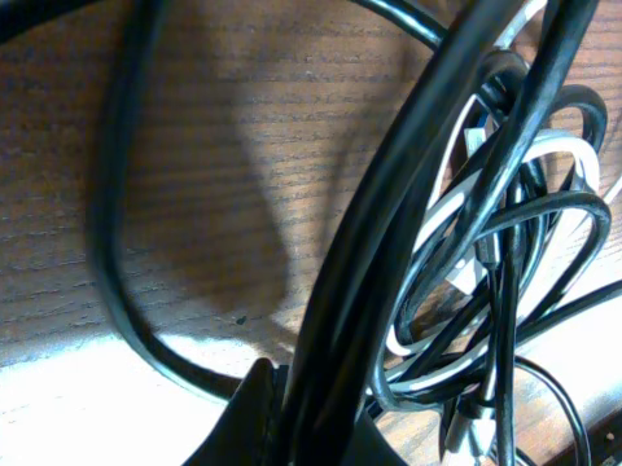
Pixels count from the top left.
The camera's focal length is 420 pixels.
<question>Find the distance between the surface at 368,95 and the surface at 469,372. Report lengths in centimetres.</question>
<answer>Best guess: 9.0 cm.</answer>
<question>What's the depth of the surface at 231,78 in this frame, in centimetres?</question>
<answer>I'd estimate 7.1 cm.</answer>
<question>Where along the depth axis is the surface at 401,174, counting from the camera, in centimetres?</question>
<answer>Roughly 6.4 cm from the viewpoint.</answer>
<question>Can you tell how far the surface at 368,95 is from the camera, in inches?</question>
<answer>I'd say 3.4 in.</answer>
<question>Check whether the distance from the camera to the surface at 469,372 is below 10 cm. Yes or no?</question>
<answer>No.</answer>
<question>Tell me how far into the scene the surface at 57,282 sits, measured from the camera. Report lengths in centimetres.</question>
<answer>Roughly 7.1 cm.</answer>
